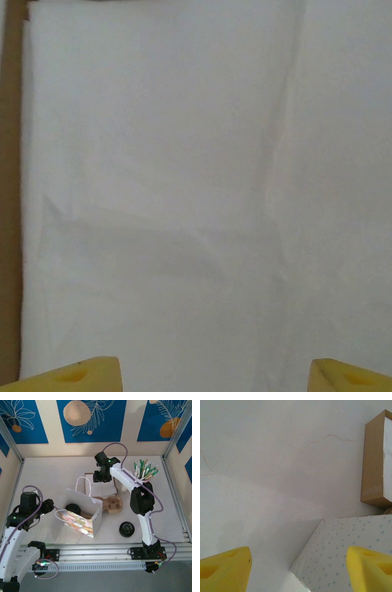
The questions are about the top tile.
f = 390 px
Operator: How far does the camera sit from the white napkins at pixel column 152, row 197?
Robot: roughly 149 millimeters
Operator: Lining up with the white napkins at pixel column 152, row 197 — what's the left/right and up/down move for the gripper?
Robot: left by 24 millimeters; up by 19 millimeters
